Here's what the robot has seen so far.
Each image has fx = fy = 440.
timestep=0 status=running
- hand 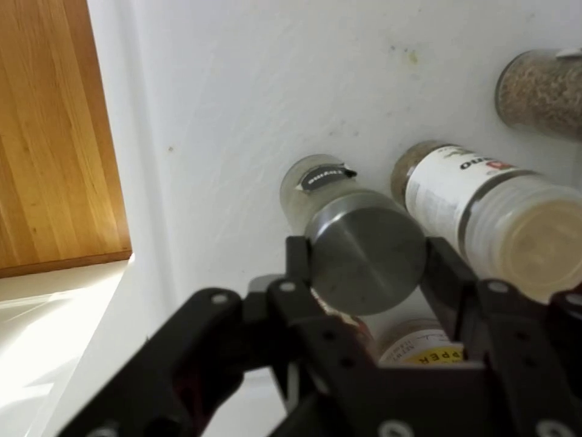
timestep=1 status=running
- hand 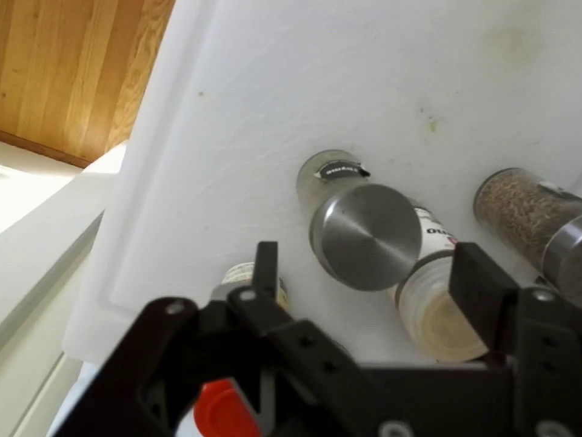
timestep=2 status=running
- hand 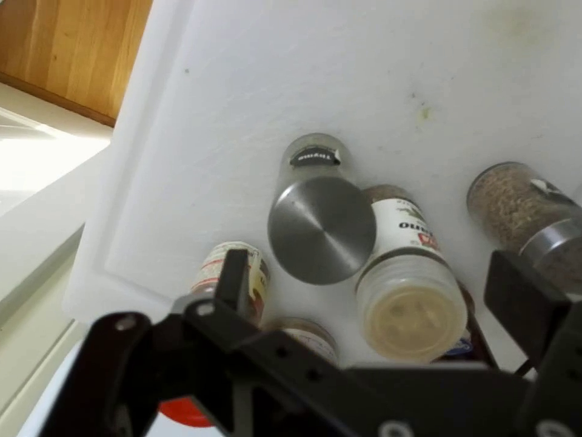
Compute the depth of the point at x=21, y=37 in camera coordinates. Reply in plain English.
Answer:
That's 117.8 cm.
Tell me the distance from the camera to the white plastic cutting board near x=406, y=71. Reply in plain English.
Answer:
I'd estimate 24.2 cm.
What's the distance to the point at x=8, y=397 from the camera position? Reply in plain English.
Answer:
The camera is 39.6 cm from the point at x=8, y=397.
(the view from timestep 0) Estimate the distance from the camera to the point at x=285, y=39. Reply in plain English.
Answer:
About 22.3 cm.
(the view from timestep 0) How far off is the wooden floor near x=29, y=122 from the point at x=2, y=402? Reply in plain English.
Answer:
I'd say 68.1 cm.
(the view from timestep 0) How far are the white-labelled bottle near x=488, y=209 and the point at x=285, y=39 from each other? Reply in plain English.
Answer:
Around 12.8 cm, point to point.
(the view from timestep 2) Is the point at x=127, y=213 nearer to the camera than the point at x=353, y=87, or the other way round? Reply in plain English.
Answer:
It's the point at x=353, y=87.
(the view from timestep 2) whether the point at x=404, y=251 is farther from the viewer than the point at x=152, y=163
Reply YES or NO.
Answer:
NO
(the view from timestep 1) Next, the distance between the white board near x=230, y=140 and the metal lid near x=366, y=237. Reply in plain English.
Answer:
Best guess: 11.6 cm.
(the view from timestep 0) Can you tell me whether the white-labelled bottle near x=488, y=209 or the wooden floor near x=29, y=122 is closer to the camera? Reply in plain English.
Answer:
The white-labelled bottle.
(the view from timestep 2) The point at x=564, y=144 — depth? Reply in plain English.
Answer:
That's 25.7 cm.
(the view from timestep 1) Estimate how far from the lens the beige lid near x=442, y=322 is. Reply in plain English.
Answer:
Somewhere near 19.0 cm.
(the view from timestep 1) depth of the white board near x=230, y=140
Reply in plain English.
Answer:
Looks like 25.9 cm.
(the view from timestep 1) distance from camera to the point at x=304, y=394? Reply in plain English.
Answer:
I'd say 8.3 cm.
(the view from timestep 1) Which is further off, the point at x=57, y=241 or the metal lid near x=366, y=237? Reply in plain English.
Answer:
Looks like the point at x=57, y=241.
